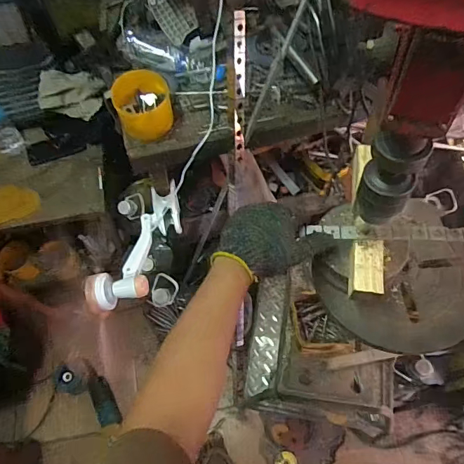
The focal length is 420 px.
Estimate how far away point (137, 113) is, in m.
0.82
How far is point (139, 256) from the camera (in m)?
0.95
